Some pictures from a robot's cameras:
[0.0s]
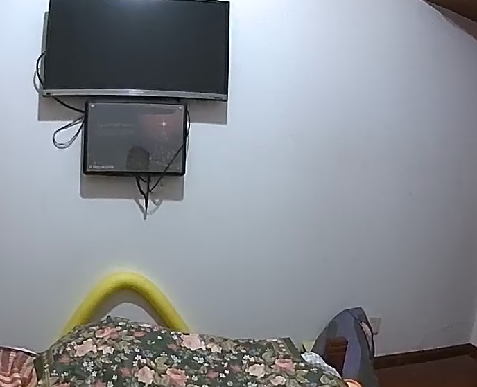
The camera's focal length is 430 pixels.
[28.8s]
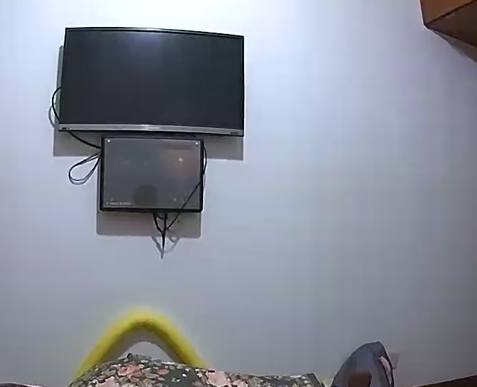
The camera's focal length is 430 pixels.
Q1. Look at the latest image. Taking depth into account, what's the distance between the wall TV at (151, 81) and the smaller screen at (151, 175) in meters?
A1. 0.38

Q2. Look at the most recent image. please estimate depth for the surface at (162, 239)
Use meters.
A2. 1.68

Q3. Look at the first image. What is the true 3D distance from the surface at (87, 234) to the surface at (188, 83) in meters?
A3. 0.73

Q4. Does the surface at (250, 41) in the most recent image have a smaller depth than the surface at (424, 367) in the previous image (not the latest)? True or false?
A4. true

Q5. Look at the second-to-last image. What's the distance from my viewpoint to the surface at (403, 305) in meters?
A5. 2.15

